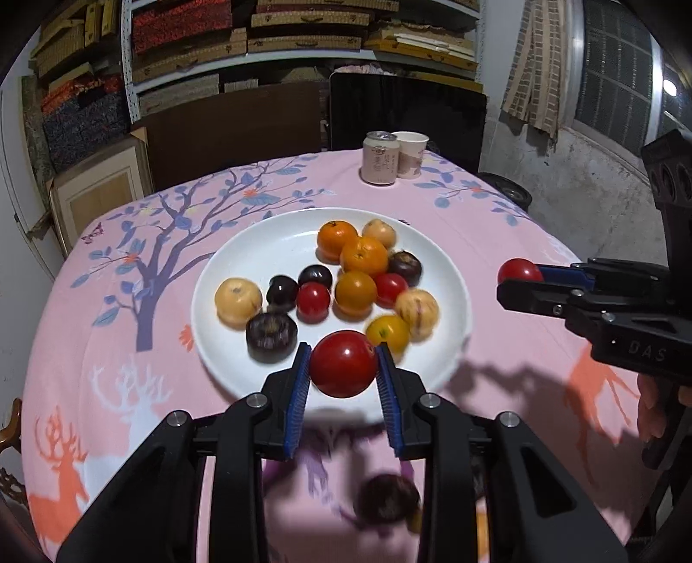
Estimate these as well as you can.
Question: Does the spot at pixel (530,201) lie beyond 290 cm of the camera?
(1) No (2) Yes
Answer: 1

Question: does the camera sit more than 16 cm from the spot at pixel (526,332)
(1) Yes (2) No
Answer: 1

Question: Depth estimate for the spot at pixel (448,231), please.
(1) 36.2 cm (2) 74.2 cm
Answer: 1

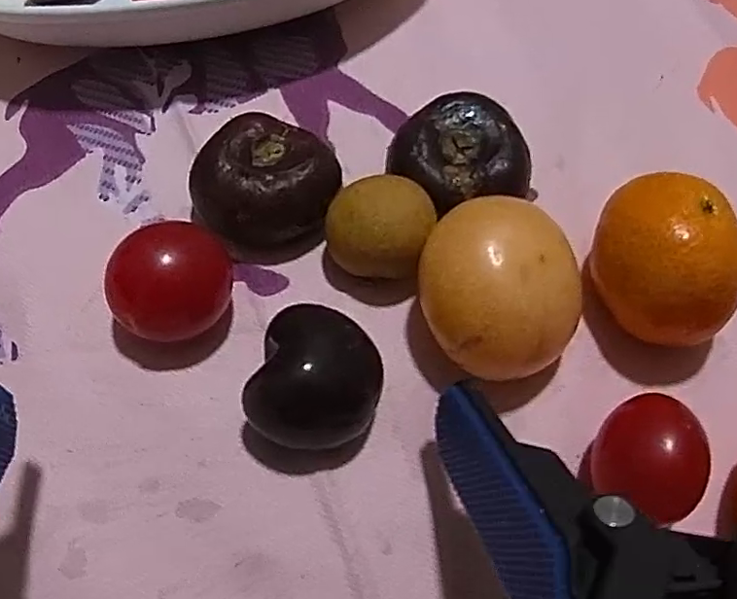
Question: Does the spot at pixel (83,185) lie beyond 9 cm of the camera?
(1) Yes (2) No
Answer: 1

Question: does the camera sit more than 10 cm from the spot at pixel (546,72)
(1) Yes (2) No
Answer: 1

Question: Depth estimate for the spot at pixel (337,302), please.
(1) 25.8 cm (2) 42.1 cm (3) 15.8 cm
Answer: 3

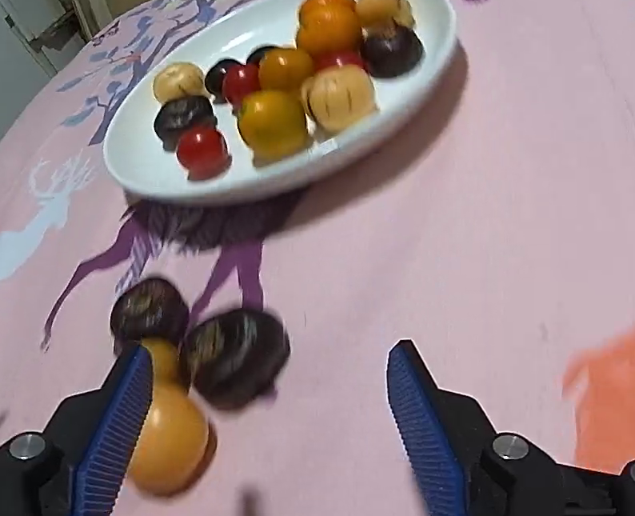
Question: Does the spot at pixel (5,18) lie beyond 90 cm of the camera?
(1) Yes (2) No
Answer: 1

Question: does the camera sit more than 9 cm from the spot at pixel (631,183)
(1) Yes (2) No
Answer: 1

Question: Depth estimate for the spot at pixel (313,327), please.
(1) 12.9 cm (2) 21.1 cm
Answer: 2

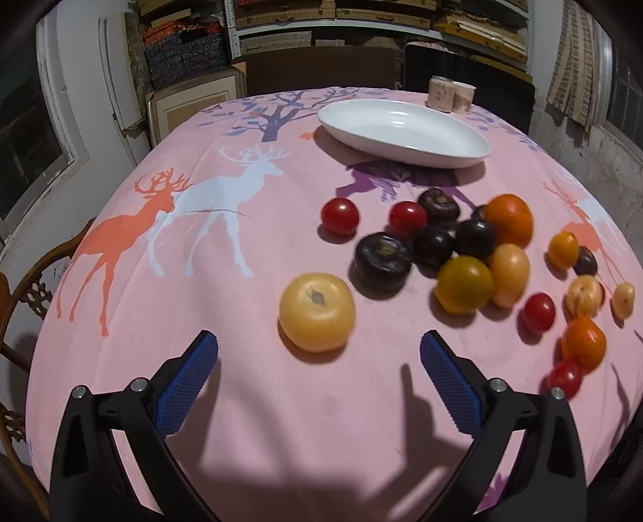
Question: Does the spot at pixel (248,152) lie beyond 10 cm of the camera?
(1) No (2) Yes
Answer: 2

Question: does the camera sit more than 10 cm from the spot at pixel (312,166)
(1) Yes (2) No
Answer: 1

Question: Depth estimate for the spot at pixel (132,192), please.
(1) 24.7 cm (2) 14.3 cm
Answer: 1

